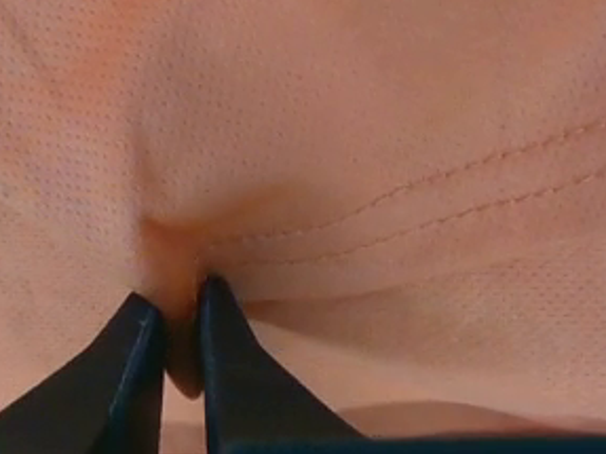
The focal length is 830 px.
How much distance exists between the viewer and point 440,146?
5.12 inches

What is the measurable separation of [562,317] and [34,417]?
93mm

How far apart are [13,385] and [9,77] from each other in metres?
0.070

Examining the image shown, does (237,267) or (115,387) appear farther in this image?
(237,267)

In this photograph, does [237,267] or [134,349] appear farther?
[237,267]

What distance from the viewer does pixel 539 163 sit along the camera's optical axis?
12.9 centimetres

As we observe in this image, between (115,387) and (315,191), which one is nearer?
(115,387)

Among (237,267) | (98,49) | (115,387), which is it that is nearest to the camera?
(115,387)

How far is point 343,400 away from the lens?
0.524 feet

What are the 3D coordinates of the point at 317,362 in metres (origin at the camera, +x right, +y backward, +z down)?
(0.002, -0.155, 0.025)

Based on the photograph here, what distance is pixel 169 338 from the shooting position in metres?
0.143

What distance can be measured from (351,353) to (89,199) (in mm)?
56

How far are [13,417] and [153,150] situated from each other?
55 millimetres

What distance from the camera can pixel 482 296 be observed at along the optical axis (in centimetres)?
14.4

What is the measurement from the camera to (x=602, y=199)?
0.132 m

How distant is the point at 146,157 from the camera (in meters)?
0.129

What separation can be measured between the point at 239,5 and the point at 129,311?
0.161ft

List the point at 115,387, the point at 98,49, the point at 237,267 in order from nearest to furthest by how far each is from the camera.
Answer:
the point at 115,387 → the point at 98,49 → the point at 237,267

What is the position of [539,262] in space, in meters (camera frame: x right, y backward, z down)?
(0.038, -0.140, 0.006)

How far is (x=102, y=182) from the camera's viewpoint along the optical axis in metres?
0.130

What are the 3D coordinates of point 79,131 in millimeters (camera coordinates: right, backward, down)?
(-35, -127, -15)

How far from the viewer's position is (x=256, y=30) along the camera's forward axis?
0.122 metres
